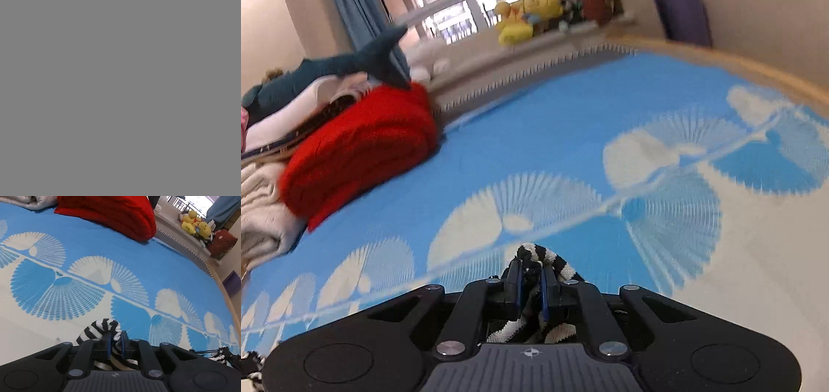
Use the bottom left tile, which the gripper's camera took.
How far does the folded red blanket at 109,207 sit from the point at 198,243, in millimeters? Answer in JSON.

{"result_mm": 1010}

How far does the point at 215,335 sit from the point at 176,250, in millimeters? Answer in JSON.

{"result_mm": 650}

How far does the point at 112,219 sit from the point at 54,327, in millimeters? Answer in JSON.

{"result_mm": 598}

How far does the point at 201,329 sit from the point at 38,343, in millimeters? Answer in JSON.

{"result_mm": 580}

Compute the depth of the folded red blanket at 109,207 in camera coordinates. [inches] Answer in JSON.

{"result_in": 22.2}

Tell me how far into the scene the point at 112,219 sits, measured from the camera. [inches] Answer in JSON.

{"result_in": 24.7}

